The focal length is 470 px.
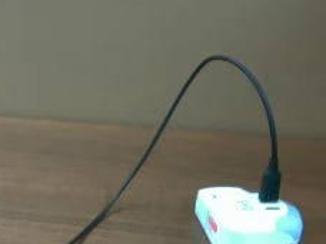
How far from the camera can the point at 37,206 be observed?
44.1 cm

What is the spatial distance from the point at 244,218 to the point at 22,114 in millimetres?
387

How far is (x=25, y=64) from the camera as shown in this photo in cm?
60.9

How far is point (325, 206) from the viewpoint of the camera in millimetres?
510

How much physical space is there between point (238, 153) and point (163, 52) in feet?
0.529

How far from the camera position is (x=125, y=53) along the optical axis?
2.012ft

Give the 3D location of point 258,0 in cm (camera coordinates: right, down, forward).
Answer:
(11.4, -14.9, 59.9)

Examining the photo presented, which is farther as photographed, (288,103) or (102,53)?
(288,103)

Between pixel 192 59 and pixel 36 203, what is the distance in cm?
29.0

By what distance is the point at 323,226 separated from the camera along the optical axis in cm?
47.4

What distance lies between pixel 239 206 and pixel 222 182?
0.509ft

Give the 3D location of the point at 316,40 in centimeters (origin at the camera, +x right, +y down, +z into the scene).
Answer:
(19.2, -10.3, 62.6)

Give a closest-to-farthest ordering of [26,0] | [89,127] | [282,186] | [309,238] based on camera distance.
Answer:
[309,238], [282,186], [26,0], [89,127]

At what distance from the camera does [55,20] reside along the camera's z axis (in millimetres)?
588

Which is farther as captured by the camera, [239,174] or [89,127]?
[89,127]

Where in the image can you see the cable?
(112, 201)

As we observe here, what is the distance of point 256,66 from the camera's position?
2.083 feet

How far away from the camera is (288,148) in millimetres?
632
